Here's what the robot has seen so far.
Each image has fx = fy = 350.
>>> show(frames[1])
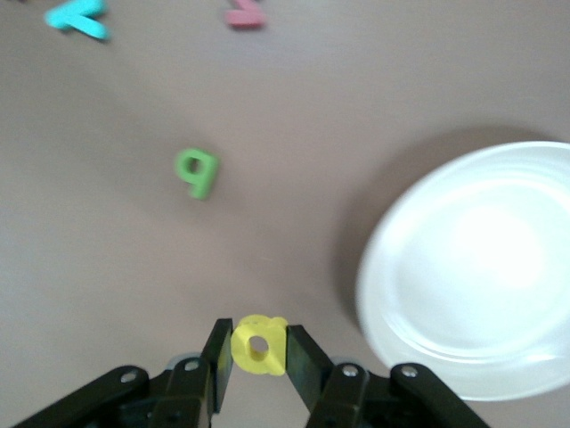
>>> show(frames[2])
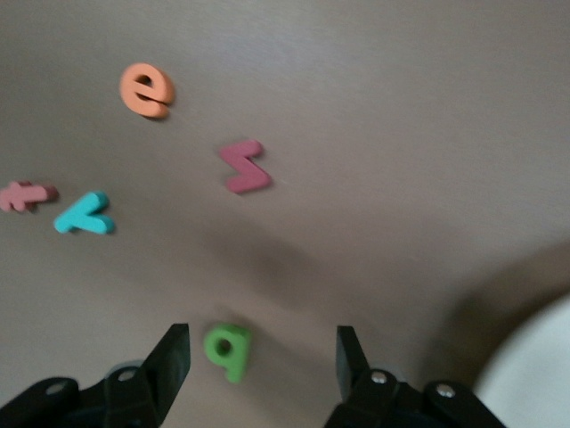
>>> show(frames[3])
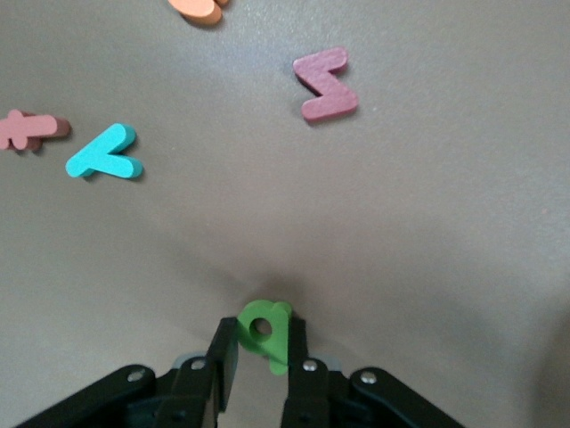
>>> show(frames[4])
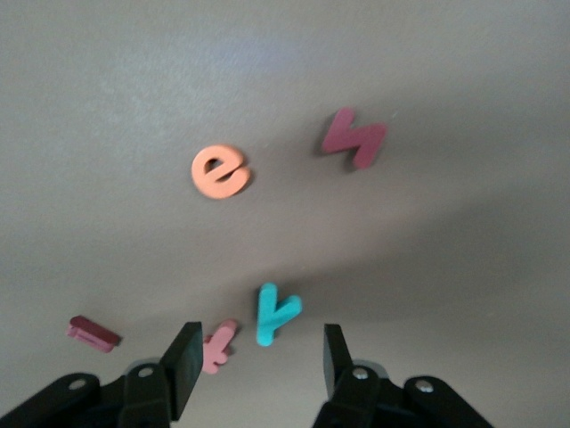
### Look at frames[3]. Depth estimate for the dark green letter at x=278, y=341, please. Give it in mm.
151 mm

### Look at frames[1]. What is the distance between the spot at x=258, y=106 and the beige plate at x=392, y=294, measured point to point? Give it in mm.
166 mm

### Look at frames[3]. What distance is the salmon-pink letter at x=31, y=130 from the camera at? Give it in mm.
155 mm

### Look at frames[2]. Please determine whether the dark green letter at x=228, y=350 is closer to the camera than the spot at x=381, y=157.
no

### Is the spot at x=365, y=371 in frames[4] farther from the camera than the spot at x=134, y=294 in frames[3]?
no

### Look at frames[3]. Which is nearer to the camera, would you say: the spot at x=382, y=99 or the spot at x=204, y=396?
the spot at x=204, y=396

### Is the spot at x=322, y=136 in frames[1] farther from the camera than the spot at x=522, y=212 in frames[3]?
yes

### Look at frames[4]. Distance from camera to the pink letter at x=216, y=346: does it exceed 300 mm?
no

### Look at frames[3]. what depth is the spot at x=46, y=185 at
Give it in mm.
167 mm

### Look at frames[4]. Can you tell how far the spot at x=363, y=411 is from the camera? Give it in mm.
91 mm

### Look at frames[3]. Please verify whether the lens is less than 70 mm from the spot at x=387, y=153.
no

